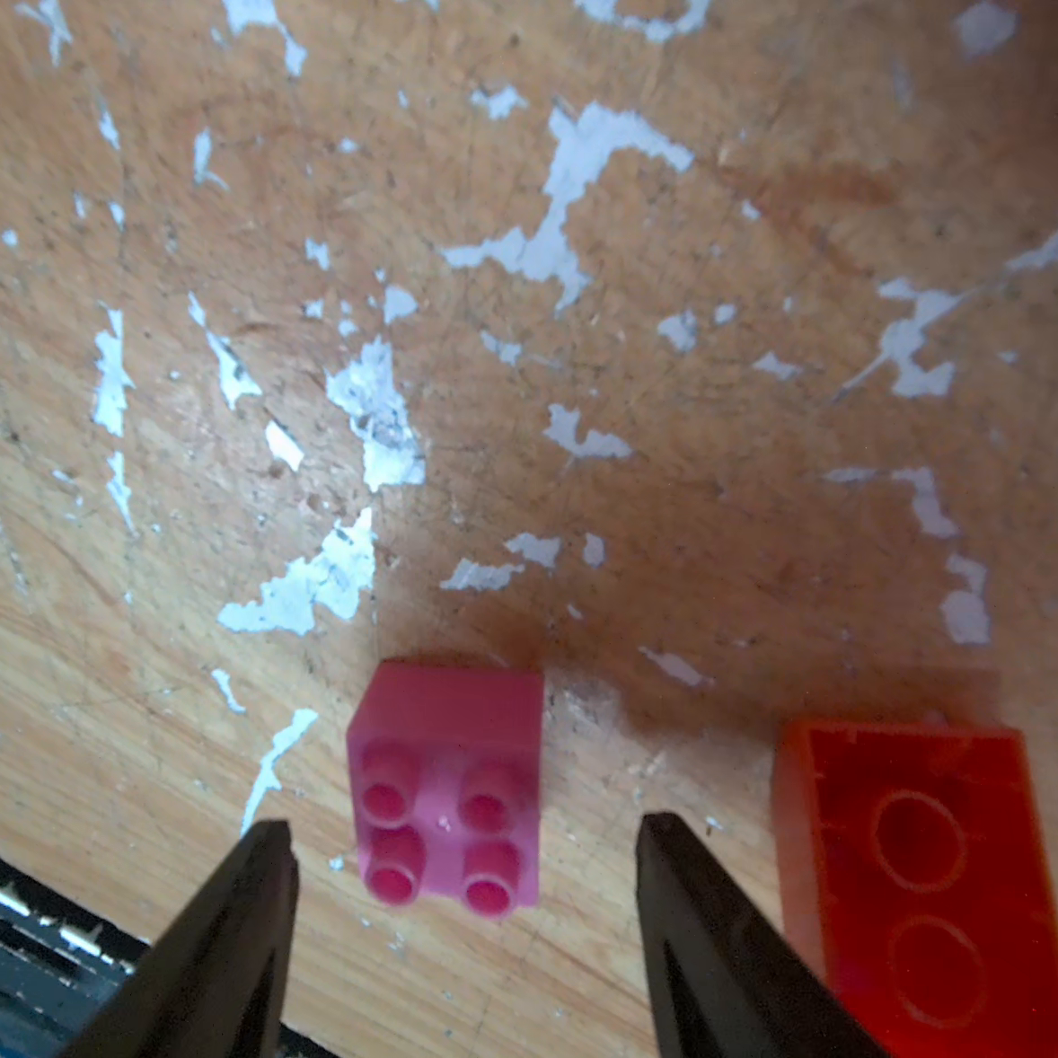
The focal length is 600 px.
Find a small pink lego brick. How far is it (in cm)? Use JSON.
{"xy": [444, 737], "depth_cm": 9.5}
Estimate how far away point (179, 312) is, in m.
0.102
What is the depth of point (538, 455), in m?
0.100
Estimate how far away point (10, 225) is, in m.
0.102
